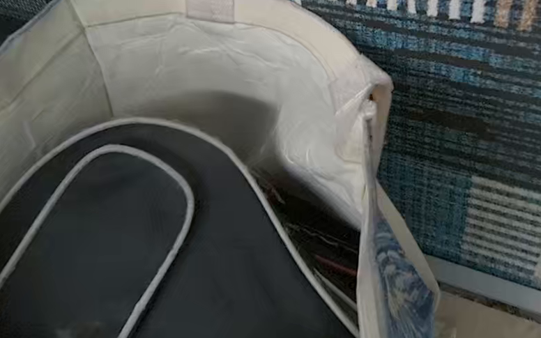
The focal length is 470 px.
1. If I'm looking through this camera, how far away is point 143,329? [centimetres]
31.1
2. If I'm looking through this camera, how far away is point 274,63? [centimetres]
39.9
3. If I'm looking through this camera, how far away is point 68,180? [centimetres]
33.2
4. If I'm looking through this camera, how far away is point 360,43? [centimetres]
34.5
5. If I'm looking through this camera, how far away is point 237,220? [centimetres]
31.8
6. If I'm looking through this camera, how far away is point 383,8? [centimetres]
31.1
